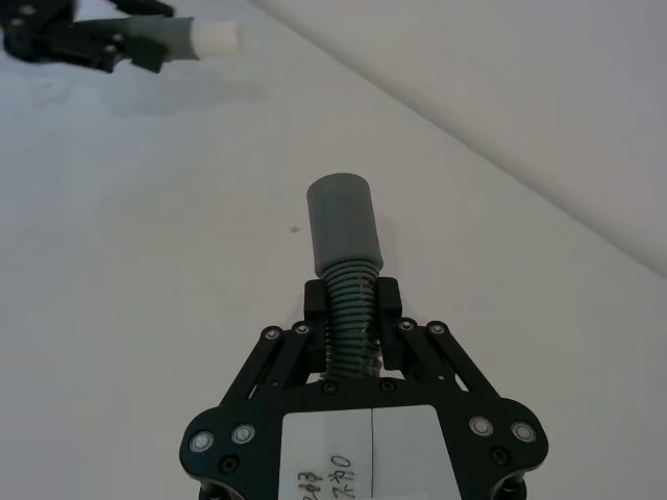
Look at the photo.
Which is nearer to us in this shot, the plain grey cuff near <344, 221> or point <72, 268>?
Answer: The plain grey cuff near <344, 221>.
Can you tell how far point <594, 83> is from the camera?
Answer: 9.9 in.
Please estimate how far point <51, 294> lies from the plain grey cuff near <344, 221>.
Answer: 7.1 in.
